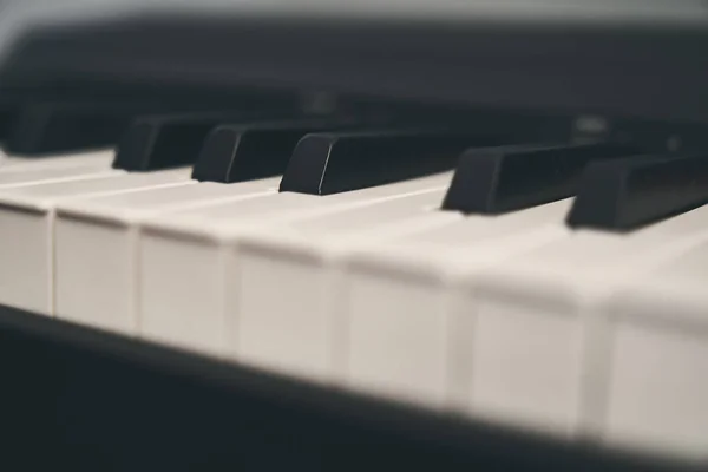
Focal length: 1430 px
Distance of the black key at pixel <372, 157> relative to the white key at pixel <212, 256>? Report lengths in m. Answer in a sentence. The real-world distance between the white key at pixel <212, 256> and the black key at pixel <372, 157> is approximately 0.061 meters.
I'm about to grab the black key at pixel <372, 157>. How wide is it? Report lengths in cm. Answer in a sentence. The width of the black key at pixel <372, 157> is 1.1 centimeters.
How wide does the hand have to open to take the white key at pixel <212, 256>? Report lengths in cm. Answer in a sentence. The physical width of the white key at pixel <212, 256> comes out to 2.4 centimeters.
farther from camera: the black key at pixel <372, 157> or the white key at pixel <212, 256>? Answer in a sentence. Between the black key at pixel <372, 157> and the white key at pixel <212, 256>, the greater distance from the camera belongs to the black key.
